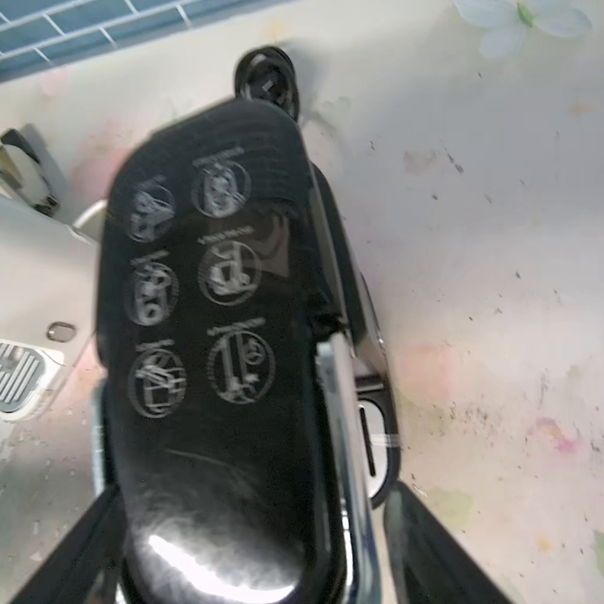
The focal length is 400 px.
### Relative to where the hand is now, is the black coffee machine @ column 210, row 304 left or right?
Left.

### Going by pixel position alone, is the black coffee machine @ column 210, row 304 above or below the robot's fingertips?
Above.

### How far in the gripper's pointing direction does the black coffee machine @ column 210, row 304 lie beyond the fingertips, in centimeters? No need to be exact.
Approximately 5 centimeters.

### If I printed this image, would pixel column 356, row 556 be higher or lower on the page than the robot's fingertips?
Lower.

